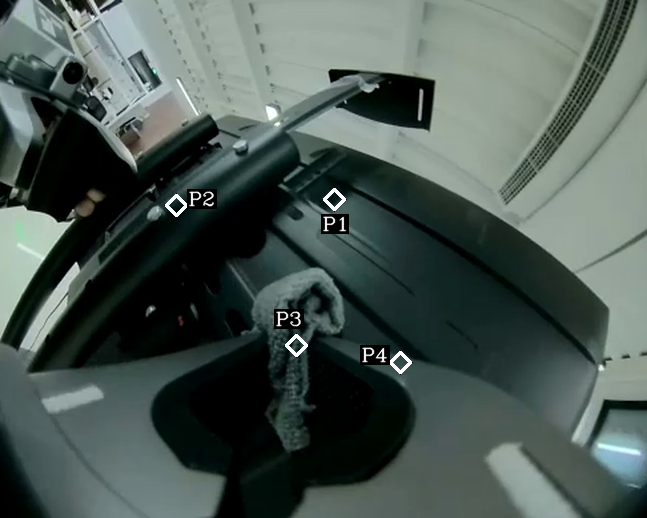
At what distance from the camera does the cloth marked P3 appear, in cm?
about 9 centimetres
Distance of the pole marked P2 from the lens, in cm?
about 13 centimetres
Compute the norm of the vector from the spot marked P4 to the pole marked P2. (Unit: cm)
about 17 centimetres
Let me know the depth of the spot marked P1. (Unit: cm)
about 29 centimetres
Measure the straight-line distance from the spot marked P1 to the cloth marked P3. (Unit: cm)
about 24 centimetres
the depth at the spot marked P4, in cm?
about 7 centimetres
